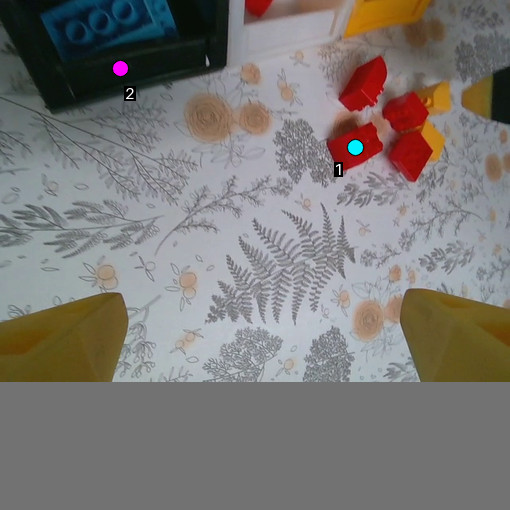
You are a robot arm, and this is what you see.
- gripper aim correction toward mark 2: Left 86 mm, then up 58 mm.
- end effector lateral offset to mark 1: Right 90 mm.
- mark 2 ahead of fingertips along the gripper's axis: 132 mm.
